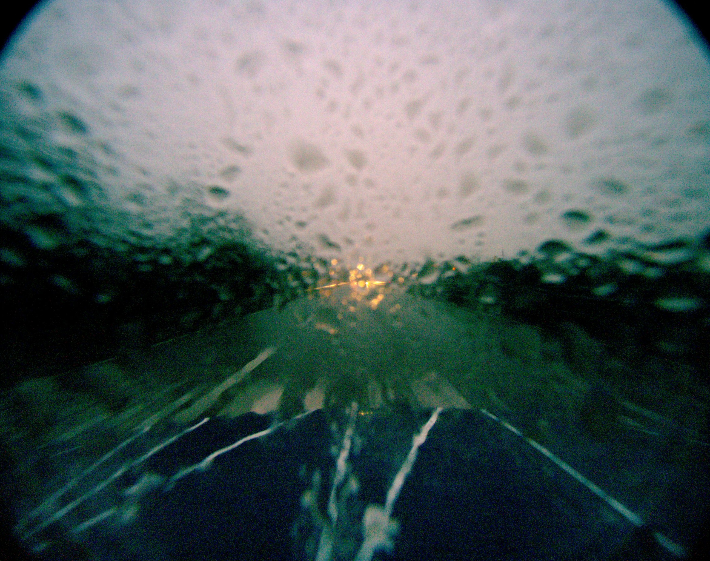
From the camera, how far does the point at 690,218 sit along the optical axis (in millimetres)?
1611

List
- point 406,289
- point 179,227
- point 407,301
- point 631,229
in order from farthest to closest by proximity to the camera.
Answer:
point 179,227, point 406,289, point 407,301, point 631,229

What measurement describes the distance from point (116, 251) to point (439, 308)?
99.5ft

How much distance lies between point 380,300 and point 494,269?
32611 mm

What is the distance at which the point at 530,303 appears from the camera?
29.2 ft

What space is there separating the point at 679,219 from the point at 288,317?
473 inches

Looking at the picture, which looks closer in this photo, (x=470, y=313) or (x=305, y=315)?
(x=470, y=313)

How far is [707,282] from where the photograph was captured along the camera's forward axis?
14.7m

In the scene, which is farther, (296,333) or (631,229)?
(296,333)

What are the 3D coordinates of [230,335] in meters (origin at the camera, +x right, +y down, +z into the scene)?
(-4.26, 1.77, 8.45)

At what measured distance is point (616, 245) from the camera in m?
22.0

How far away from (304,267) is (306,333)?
4301 cm

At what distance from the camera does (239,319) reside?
1238cm

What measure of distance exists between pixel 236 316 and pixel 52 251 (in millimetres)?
9313

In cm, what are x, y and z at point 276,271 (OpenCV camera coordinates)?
(-1037, -155, 3245)

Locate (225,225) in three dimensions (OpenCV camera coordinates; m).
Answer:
(-10.71, -4.73, 20.47)

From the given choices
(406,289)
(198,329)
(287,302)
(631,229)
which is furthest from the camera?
(406,289)

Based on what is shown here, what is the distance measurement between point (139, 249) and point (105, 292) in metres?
20.1

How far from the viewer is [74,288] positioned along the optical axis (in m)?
9.38

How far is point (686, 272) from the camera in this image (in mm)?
18016

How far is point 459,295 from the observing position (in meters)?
15.3

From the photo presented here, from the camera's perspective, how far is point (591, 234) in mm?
2330

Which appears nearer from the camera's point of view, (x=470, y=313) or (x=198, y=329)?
(x=198, y=329)
